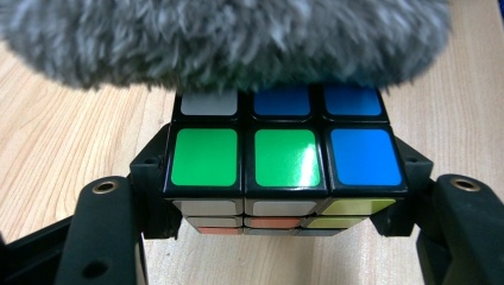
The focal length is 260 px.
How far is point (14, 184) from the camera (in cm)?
18.6
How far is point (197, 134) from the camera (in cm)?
7.2
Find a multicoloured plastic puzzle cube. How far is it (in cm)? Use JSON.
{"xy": [284, 157], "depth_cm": 7.0}
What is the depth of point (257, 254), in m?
0.14
